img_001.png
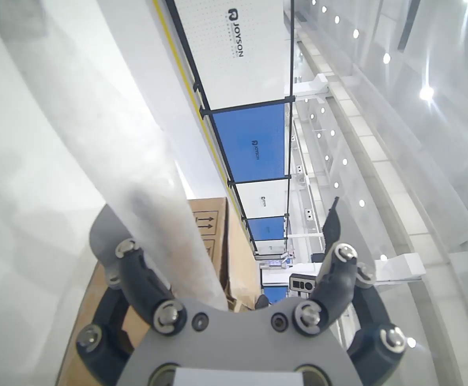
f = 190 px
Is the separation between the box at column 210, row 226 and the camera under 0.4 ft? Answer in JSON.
{"value": false}
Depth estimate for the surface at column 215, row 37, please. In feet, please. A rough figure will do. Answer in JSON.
{"value_ft": 6}
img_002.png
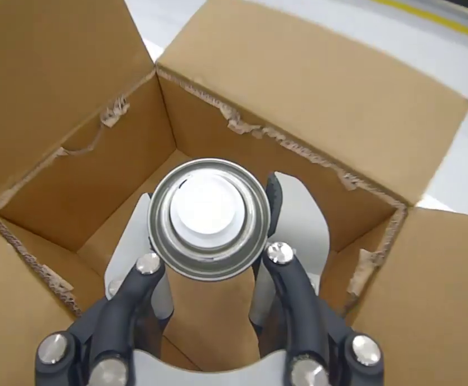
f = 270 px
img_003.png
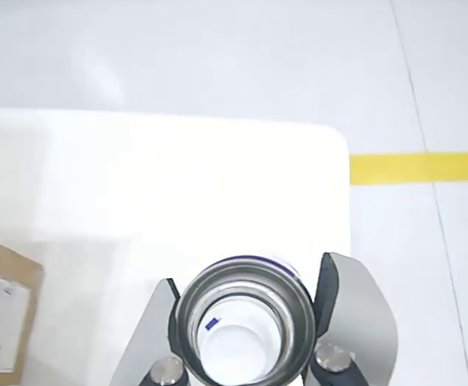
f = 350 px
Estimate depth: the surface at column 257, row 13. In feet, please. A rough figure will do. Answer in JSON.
{"value_ft": 4}
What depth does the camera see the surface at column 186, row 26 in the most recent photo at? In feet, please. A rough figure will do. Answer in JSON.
{"value_ft": 4}
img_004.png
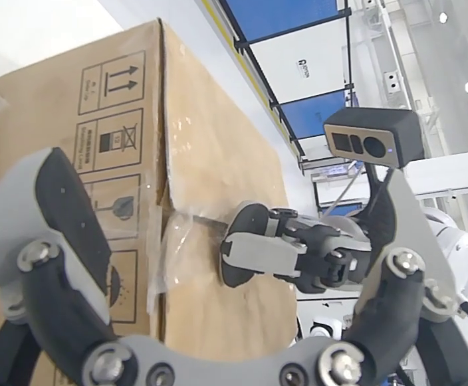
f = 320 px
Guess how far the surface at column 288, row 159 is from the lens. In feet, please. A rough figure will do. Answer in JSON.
{"value_ft": 16}
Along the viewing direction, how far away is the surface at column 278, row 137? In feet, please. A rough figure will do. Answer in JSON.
{"value_ft": 15}
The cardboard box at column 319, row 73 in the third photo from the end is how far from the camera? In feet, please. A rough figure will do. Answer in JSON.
{"value_ft": 1}
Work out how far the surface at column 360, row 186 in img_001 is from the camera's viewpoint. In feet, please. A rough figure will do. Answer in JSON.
{"value_ft": 24}
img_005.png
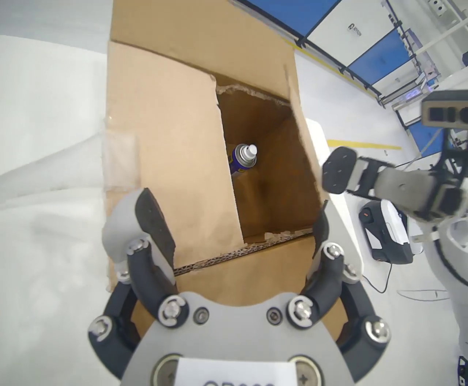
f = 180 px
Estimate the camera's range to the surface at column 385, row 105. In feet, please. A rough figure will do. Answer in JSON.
{"value_ft": 15}
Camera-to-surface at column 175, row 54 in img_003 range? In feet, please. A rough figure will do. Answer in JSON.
{"value_ft": 4}
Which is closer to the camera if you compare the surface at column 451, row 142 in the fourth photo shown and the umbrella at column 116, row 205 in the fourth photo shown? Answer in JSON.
{"value": "umbrella at column 116, row 205 in the fourth photo shown"}
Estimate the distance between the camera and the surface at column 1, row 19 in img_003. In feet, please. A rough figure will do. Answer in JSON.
{"value_ft": 4}
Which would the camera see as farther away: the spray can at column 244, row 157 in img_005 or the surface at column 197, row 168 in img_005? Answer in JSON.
{"value": "spray can at column 244, row 157 in img_005"}
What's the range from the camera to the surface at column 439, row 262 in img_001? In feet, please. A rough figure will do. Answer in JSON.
{"value_ft": 13}
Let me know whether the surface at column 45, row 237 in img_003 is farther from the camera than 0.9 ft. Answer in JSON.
{"value": true}
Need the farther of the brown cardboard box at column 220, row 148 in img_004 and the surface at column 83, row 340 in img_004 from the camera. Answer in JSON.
{"value": "brown cardboard box at column 220, row 148 in img_004"}
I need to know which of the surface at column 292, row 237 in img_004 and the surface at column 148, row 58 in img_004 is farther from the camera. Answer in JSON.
{"value": "surface at column 292, row 237 in img_004"}
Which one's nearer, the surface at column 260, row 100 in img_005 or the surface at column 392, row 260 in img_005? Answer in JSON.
{"value": "surface at column 260, row 100 in img_005"}
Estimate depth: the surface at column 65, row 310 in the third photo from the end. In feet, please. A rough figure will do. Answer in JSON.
{"value_ft": 1}
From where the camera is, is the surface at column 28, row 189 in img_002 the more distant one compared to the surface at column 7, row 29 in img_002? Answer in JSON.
{"value": true}
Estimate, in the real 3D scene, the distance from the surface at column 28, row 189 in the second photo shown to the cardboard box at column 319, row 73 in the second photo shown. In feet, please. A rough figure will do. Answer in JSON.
{"value_ft": 1}
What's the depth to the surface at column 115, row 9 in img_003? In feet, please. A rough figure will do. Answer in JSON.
{"value_ft": 4}
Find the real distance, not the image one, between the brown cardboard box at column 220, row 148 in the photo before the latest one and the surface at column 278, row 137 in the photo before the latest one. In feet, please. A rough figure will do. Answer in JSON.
{"value_ft": 14}
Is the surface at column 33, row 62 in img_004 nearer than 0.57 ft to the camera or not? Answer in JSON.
{"value": false}
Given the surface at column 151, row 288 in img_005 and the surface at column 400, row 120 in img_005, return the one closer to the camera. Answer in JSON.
{"value": "surface at column 151, row 288 in img_005"}
